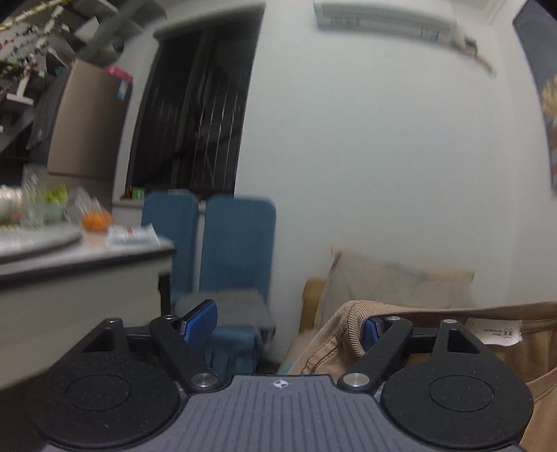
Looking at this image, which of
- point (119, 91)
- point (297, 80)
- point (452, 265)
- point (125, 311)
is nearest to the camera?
point (125, 311)

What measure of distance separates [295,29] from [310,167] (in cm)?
91.5

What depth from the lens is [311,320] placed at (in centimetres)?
104.2

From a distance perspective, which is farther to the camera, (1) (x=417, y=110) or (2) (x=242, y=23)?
(2) (x=242, y=23)

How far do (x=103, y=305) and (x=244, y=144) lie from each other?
3.537 feet

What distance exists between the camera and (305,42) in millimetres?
1156

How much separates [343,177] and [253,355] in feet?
2.820

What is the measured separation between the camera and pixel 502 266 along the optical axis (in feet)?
3.063

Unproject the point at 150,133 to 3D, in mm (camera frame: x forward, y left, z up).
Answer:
(1541, 920, 745)

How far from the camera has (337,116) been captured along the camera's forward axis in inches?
44.92

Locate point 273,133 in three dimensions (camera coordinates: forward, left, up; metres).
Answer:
(1.236, 0.041, 0.535)

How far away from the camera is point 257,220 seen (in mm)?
1247

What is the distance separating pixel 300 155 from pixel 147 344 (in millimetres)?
1214

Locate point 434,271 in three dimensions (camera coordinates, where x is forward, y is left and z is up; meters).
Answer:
(1.000, -0.683, -0.141)

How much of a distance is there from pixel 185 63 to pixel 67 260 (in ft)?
5.709

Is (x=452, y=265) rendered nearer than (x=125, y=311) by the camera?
No

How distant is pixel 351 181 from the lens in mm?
1139

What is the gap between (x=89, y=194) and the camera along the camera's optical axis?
1332mm

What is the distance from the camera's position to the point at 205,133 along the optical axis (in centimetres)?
142.9

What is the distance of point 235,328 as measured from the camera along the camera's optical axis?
0.902 meters

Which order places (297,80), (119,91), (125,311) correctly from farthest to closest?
(119,91) > (297,80) > (125,311)

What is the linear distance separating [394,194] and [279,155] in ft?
1.911
